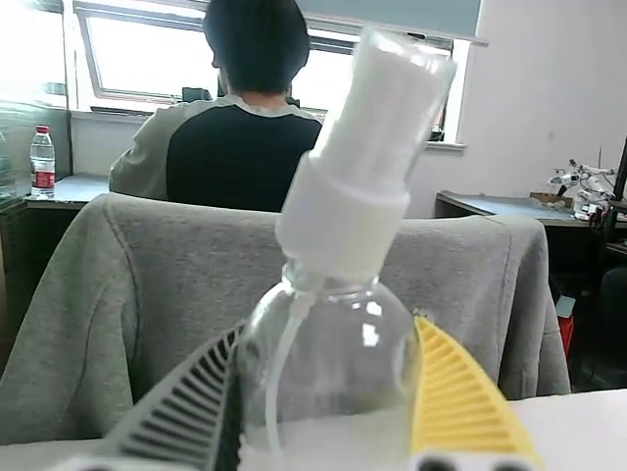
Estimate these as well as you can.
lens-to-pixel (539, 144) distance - 8.8 ft
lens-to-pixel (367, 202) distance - 0.3 ft
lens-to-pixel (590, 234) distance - 6.3 ft
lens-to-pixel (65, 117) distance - 7.3 ft
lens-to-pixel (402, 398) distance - 0.3 ft
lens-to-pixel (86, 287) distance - 1.3 ft
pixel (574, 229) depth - 6.3 ft
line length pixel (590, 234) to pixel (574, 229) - 0.2 ft
